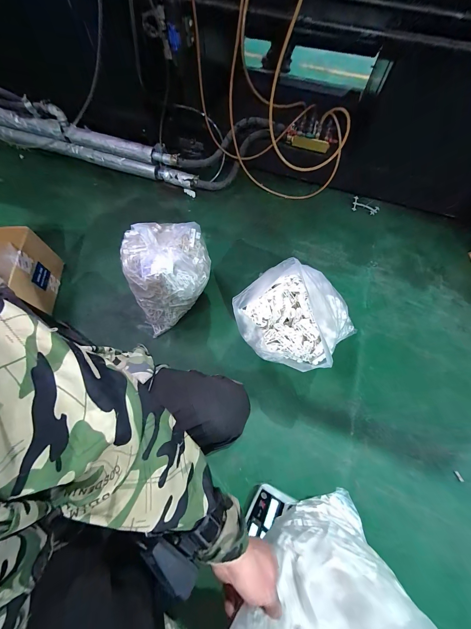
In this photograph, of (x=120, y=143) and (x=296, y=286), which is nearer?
(x=296, y=286)

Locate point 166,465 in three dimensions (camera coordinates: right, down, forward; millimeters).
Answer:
(-73, 159, 251)

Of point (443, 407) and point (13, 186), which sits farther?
point (13, 186)

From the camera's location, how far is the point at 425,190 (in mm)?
1169

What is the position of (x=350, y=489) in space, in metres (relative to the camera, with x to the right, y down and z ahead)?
(0.344, 0.524, 0.715)

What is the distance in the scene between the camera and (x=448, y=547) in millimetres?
739

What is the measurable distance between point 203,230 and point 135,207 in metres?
0.432

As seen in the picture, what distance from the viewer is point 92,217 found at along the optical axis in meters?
1.331

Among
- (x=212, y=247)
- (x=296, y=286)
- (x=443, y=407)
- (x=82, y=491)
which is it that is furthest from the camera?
(x=212, y=247)

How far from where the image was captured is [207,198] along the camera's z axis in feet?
4.282

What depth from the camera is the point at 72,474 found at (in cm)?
18.8

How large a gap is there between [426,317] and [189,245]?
102.6 cm

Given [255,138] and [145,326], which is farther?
[255,138]

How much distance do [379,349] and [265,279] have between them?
0.618 m

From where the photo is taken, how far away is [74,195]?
1.409 meters

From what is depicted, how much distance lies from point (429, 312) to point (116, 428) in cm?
126.1

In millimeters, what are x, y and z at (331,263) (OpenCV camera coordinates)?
(449, -237, 1117)

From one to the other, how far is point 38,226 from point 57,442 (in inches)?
60.60

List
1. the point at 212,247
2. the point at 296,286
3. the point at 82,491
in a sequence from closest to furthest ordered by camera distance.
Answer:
the point at 82,491 → the point at 296,286 → the point at 212,247

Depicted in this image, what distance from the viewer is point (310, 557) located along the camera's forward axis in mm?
418

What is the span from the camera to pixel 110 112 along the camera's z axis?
4.055 ft

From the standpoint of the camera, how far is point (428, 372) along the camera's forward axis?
91.7 cm

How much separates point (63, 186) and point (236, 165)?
3.398ft
